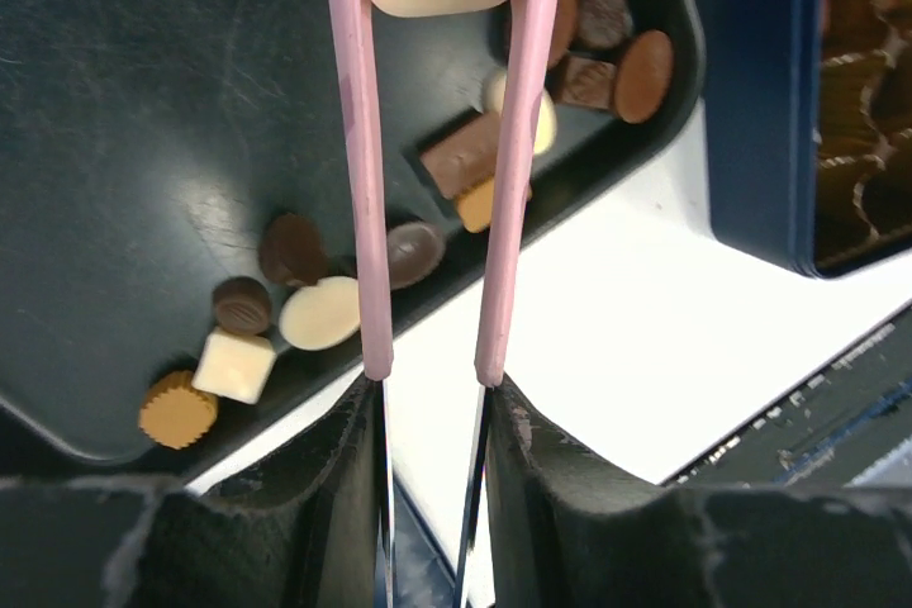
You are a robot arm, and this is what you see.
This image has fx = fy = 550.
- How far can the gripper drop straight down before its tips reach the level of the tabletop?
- Approximately 10.8 centimetres
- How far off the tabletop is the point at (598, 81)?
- Approximately 1.8 centimetres
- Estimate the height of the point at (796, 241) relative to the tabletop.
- Approximately 5.1 centimetres
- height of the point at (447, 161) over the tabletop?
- Approximately 1.7 centimetres
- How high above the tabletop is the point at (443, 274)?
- Approximately 1.8 centimetres
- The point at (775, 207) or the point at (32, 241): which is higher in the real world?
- The point at (775, 207)
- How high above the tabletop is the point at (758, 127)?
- Approximately 3.3 centimetres
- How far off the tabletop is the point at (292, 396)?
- Approximately 2.3 centimetres
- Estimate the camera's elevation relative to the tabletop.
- Approximately 23.4 centimetres
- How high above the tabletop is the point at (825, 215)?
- Approximately 3.7 centimetres
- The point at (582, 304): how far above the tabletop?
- Approximately 0.0 centimetres
